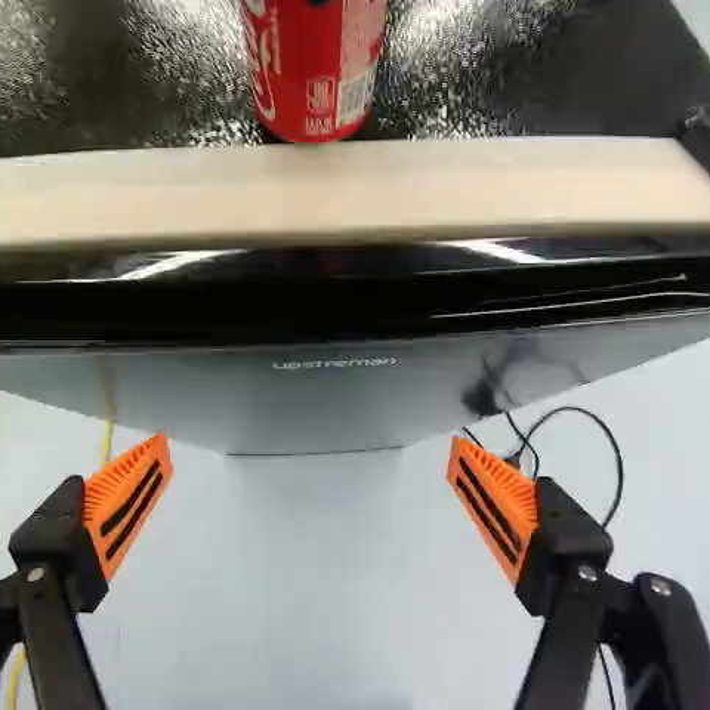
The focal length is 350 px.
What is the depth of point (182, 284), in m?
0.158
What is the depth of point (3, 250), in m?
0.158
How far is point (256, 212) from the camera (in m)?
0.162
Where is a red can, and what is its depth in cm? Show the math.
Location: (318, 67)
Opposite edges: (250, 71), (376, 71)
Apparent size = 376 - 250 = 126 px
Actual size ~ 5.5 cm
Distance from the camera = focal length * actual size / apparent size = 350 * 5.5 / 126 = 15.3 cm
